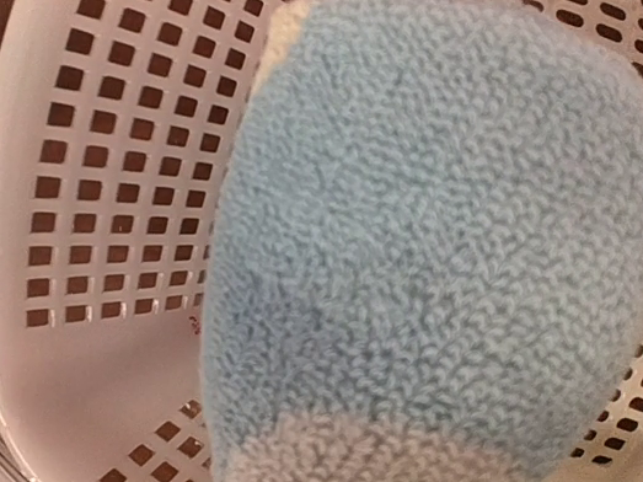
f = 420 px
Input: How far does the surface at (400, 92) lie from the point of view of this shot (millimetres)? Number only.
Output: 58
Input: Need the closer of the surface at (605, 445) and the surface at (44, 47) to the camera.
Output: surface at (44, 47)
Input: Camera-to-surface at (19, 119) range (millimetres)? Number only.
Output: 85
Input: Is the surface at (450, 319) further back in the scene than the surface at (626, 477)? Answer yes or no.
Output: No
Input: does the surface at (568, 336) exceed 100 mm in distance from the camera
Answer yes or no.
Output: No
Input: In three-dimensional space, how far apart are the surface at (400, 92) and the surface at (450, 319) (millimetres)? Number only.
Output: 33
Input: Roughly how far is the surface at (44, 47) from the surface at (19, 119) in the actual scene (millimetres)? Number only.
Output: 20
